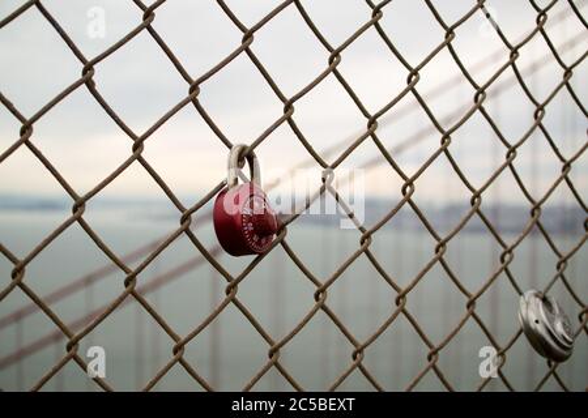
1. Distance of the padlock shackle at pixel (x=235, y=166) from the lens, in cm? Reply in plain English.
Looks like 49.7cm.
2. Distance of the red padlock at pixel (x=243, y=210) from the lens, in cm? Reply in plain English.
Looks like 49.3cm.
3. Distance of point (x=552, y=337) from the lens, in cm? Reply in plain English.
Looks like 67.2cm.
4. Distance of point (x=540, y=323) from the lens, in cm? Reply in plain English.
Looks like 66.6cm.
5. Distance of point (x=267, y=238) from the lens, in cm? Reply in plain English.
Looks like 51.2cm.
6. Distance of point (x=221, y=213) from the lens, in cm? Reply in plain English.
Looks like 49.1cm.
